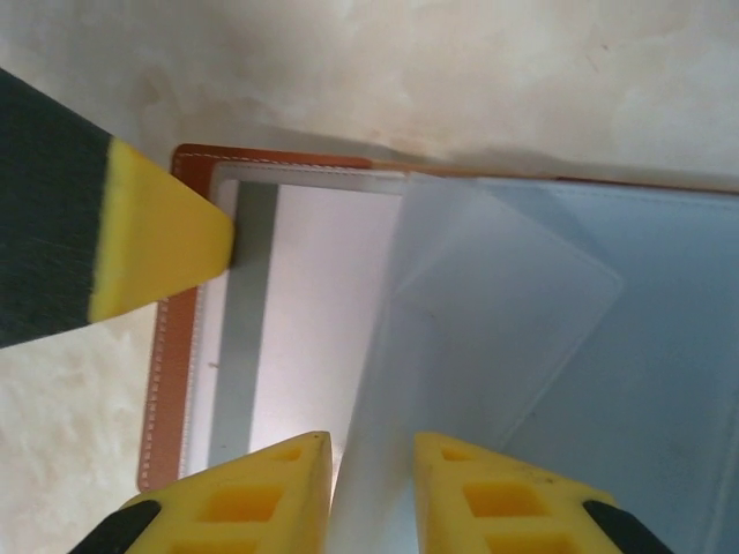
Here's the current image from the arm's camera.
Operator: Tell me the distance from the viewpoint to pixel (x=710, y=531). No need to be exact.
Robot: Pixel (x=710, y=531) has a depth from the camera of 8 centimeters.
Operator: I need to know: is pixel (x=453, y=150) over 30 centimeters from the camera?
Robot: No.
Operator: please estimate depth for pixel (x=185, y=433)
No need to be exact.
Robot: Pixel (x=185, y=433) appears at a camera distance of 13 centimeters.
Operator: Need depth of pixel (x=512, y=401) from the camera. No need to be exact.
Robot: Looking through the camera, pixel (x=512, y=401) is about 10 centimeters away.
